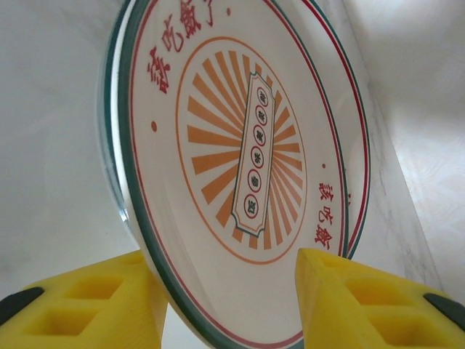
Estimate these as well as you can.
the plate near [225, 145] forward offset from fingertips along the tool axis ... 2.3 inches
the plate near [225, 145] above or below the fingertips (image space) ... above
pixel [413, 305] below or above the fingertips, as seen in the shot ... below
